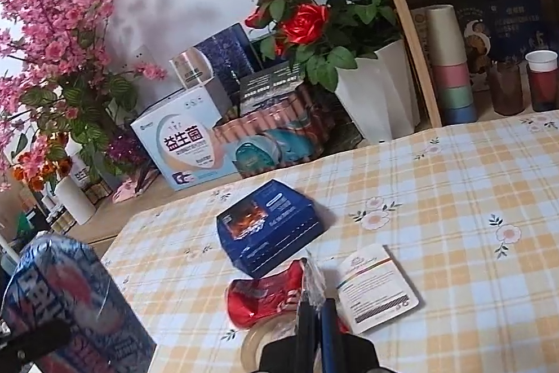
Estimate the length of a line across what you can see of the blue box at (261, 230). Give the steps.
Actual span: about 14.8 cm
Endpoints: (227, 255), (307, 198)
Span in the image = sqrt((307 - 227)^2 + (255 - 198)^2) = 98 px
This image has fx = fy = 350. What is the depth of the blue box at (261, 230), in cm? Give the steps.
Depth = focal length * actual span / span in the image = 350 * 14.8 / 98 = 52.9 cm
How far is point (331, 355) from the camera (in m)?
0.09
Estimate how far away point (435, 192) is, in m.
0.45
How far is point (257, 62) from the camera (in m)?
0.80
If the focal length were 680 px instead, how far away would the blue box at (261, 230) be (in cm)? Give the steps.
Depth = focal length * actual span / span in the image = 680 * 14.8 / 98 = 102.7 cm
